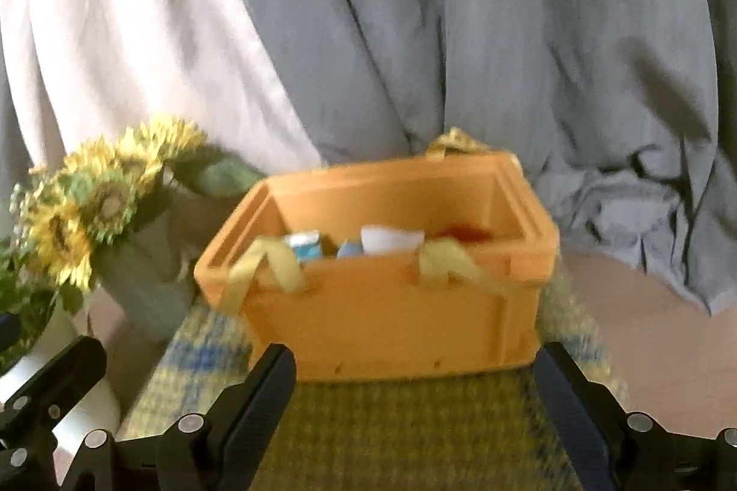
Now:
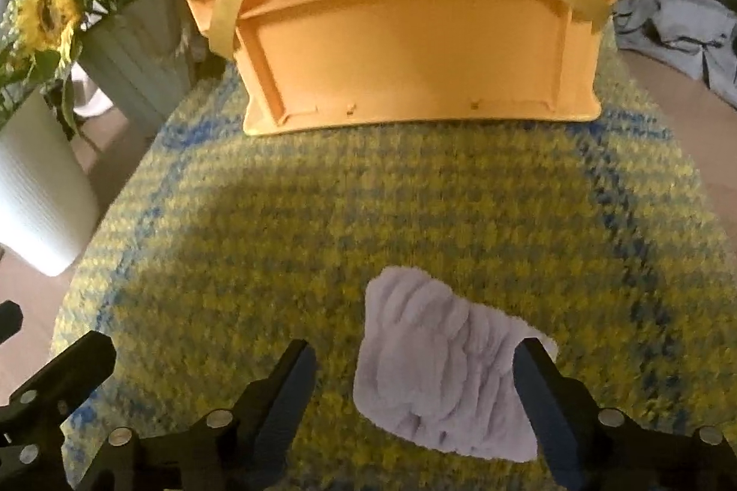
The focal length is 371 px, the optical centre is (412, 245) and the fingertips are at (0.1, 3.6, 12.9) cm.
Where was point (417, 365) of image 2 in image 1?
out of view
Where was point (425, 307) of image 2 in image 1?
out of view
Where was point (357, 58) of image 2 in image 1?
[341, 335]
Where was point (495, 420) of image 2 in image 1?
out of view
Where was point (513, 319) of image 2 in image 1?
out of view
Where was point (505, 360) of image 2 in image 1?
out of view
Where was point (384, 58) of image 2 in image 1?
[363, 336]
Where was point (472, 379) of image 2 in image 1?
out of view
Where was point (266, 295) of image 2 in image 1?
out of view
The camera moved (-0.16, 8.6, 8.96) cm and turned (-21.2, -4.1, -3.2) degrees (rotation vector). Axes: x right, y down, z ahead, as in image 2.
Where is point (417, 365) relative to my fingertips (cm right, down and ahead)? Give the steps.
Same point in image 1: out of view, so can't triangulate
Depth ≈ 11.2 cm
Right of the camera ≈ 0.1 cm
Down from the camera ≈ 3.8 cm
Offset = (right, down, depth) - fingertips = (0.1, 3.8, 11.2) - (0.1, 3.6, 12.9) = (0.0, 0.2, -1.7) cm
Between the fingers? yes
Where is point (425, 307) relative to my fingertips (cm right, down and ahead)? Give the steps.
Same point in image 1: out of view, so can't triangulate
Depth ≈ 12.8 cm
Right of the camera = (x - centre x) * depth / focal length = (425 - 412) * 12.8 / 371 = 0.4 cm
Down from the camera = (y - centre y) * depth / focal length = (307 - 245) * 12.8 / 371 = 2.1 cm
Offset = (right, down, depth) - fingertips = (0.4, 2.1, 12.8) - (0.1, 3.6, 12.9) = (0.3, -1.5, -0.1) cm
Between the fingers? maybe
